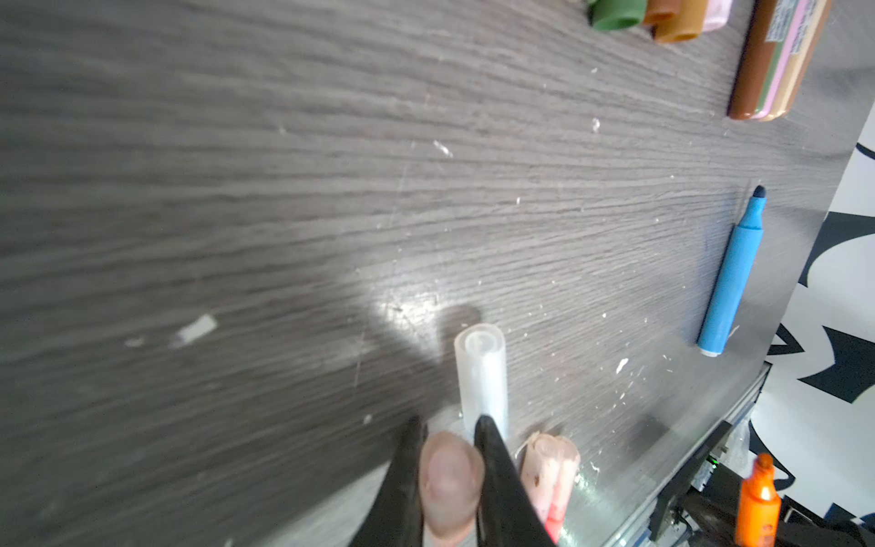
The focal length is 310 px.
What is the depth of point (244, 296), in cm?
6.0
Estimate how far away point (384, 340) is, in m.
0.08
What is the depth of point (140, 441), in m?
0.06
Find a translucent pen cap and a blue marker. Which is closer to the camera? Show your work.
Translucent pen cap: at (481, 358), depth ≈ 8.7 cm
Blue marker: at (745, 238), depth ≈ 20.7 cm
Comparison: 8.7 < 20.7
Answer: translucent pen cap
